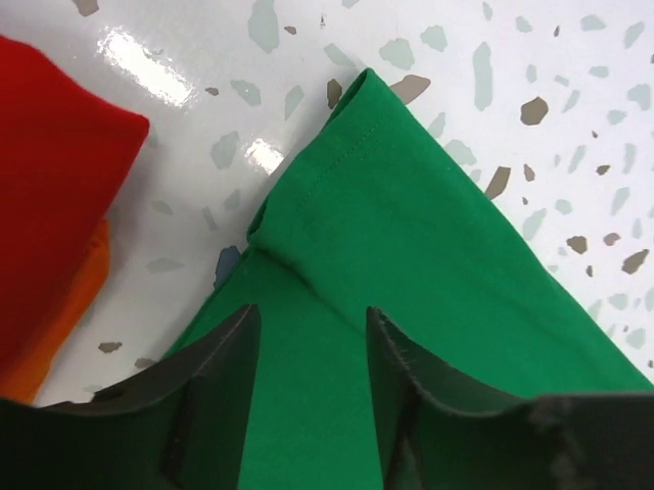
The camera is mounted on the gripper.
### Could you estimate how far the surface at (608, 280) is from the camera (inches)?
~10.5 in

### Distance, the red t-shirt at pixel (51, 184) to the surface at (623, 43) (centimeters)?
~28.8 cm

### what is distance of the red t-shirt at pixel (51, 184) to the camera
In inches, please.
~4.3 in

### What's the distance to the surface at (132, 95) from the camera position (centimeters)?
~15.2 cm

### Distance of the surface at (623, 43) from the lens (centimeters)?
~22.6 cm

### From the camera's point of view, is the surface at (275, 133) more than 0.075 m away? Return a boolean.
true

